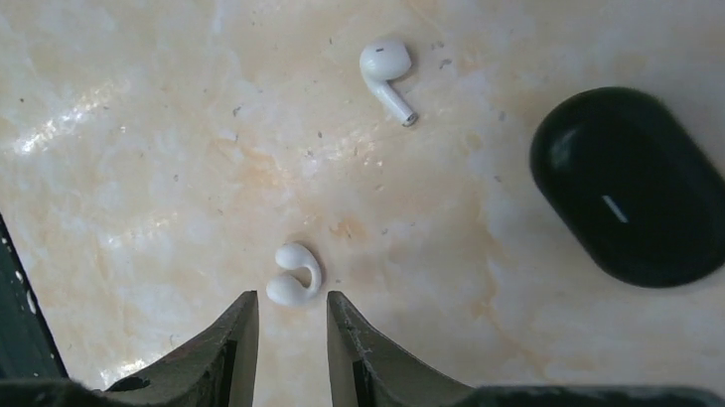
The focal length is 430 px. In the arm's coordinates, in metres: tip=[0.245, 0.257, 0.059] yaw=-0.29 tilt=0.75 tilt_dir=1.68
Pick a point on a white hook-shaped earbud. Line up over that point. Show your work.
White hook-shaped earbud: pixel (295, 275)
Going straight down, the gripper lands at: (328, 269)
Gap right in the image ≈ -0.016 m
Gap up in the image ≈ -0.004 m
Image right, in the arm's axes = (cos(yaw), sin(yaw)) = (cos(-0.29), sin(-0.29)) = (0.958, -0.286)
Image up, in the arm's axes = (-sin(yaw), cos(yaw)) = (0.286, 0.958)
Move = gap right × image right + gap up × image up = -0.016 × (0.958, -0.286) + (-0.004) × (0.286, 0.958) = (-0.016, 0.001) m
Goal = tip + move = (0.245, 0.257) + (-0.016, 0.001) = (0.229, 0.258) m
Distance to move = √((-0.016)² + 0.001²) = 0.016 m
Lined up before moving (within 0.02 m)? 0.016 < 0.02, so yes
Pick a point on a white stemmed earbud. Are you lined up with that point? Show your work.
White stemmed earbud: pixel (384, 65)
Going straight down, the gripper lands at: (328, 269)
Gap right in the image ≈ 0.025 m
Gap up in the image ≈ 0.081 m
Image right, in the arm's axes = (cos(yaw), sin(yaw)) = (cos(-0.29), sin(-0.29)) = (0.958, -0.286)
Image up, in the arm's axes = (-sin(yaw), cos(yaw)) = (0.286, 0.958)
Move = gap right × image right + gap up × image up = 0.025 × (0.958, -0.286) + 0.081 × (0.286, 0.958) = (0.047, 0.070) m
Goal = tip + move = (0.245, 0.257) + (0.047, 0.070) = (0.292, 0.327) m
Distance to move = √(0.047² + 0.070²) = 0.084 m
Lined up (within 0.02 m)? 0.084 ≥ 0.02, so no
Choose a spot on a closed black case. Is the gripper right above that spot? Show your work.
Closed black case: pixel (628, 184)
Going straight down, the gripper lands at: (328, 269)
Gap right in the image ≈ 0.099 m
Gap up in the image ≈ 0.042 m
Image right, in the arm's axes = (cos(yaw), sin(yaw)) = (cos(-0.29), sin(-0.29)) = (0.958, -0.286)
Image up, in the arm's axes = (-sin(yaw), cos(yaw)) = (0.286, 0.958)
Move = gap right × image right + gap up × image up = 0.099 × (0.958, -0.286) + 0.042 × (0.286, 0.958) = (0.107, 0.012) m
Goal = tip + move = (0.245, 0.257) + (0.107, 0.012) = (0.352, 0.269) m
Distance to move = √(0.107² + 0.012²) = 0.108 m
Lined up (within 0.02 m)? 0.108 ≥ 0.02, so no
